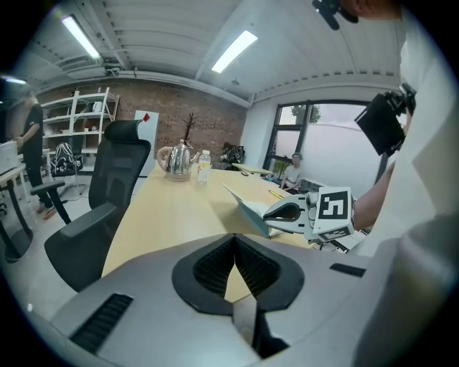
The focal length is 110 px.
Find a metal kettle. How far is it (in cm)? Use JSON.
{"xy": [176, 160], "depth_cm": 57.3}
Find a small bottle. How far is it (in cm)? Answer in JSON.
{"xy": [204, 158], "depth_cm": 59.5}
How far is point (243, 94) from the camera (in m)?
3.055
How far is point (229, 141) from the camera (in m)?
3.594
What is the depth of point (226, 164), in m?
3.117
